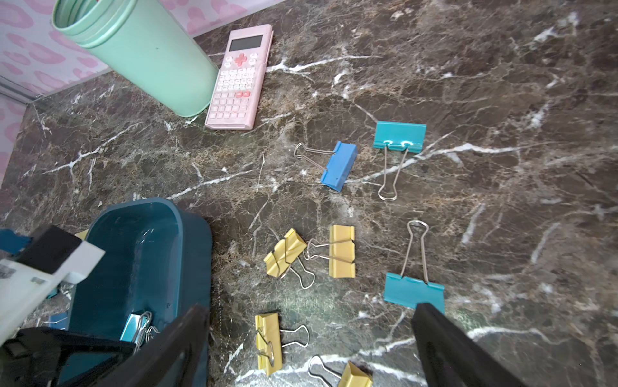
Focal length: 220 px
State the distance between the gripper fingertips and the pink calculator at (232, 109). Answer in centimetres. Tell me briefly.
Straight-line range from the fingertips to the pink calculator: 29.9cm.
State the distance between the gripper fingertips and the teal binder clip at (408, 292). Answer in centimetres. Reply in plain English.
Straight-line range from the fingertips to the teal binder clip at (408, 292): 15.0cm.
State the distance between the gripper fingertips and the blue clip at (338, 168). Answer in centimetres. Reply in plain English.
Straight-line range from the fingertips to the blue clip at (338, 168): 17.6cm.
State the distance between the gripper fingertips and the yellow binder clip at (269, 345). Answer in centimetres. Reply in plain English.
Straight-line range from the fingertips to the yellow binder clip at (269, 345): 16.9cm.
